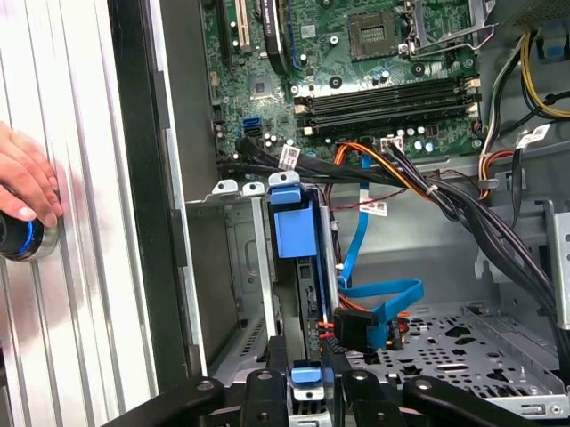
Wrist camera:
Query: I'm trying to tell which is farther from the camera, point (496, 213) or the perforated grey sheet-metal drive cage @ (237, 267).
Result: The perforated grey sheet-metal drive cage @ (237, 267).
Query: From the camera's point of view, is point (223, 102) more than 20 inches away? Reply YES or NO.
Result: NO.
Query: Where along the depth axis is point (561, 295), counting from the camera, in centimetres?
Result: 18.0 centimetres.
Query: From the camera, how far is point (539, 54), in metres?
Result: 0.314 metres.
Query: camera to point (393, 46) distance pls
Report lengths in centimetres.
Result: 31.8 centimetres.
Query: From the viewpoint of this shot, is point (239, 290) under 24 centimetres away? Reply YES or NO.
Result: NO.
